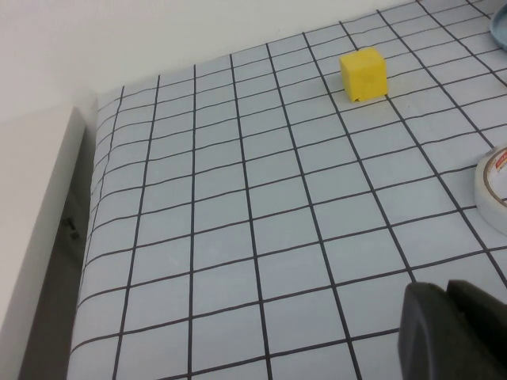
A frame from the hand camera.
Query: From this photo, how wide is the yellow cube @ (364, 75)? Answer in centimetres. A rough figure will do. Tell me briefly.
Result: The yellow cube @ (364, 75) is roughly 4 cm across.
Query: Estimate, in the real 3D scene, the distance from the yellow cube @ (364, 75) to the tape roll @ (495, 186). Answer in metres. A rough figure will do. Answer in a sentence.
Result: The tape roll @ (495, 186) lies at a distance from the yellow cube @ (364, 75) of about 0.17 m.
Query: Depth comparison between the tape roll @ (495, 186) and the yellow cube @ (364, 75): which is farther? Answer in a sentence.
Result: Of the two, the tape roll @ (495, 186) and the yellow cube @ (364, 75), the farther is the yellow cube.
